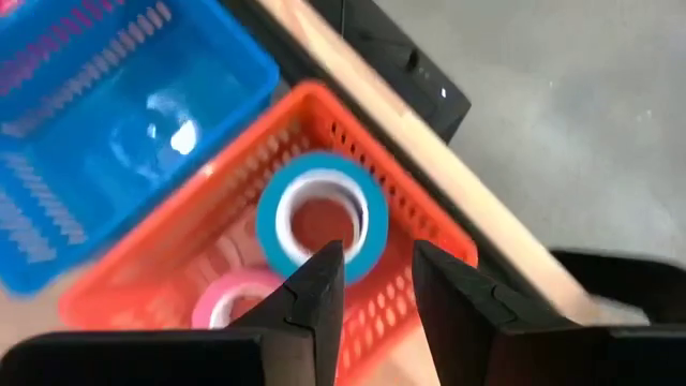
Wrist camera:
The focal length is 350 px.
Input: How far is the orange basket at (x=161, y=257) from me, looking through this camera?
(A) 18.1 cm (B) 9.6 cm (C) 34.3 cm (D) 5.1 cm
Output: A
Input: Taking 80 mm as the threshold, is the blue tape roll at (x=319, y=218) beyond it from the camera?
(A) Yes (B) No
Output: A
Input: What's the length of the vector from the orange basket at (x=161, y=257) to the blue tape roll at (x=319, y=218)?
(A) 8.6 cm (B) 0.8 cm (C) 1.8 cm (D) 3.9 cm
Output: A
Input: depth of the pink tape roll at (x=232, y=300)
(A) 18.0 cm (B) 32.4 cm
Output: A
